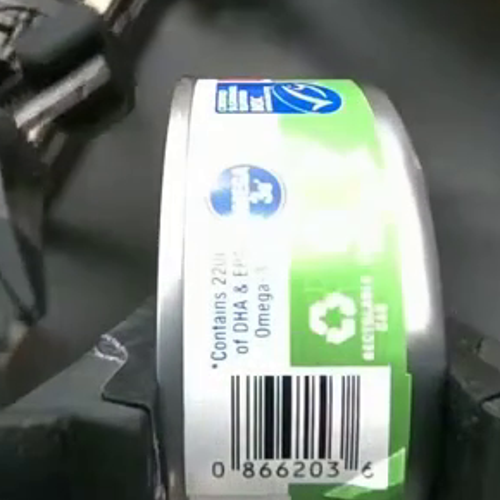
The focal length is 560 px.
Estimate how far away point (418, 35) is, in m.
0.328
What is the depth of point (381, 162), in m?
0.081
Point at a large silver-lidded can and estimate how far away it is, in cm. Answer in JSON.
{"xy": [302, 352], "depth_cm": 6.9}
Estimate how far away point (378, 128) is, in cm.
8.6
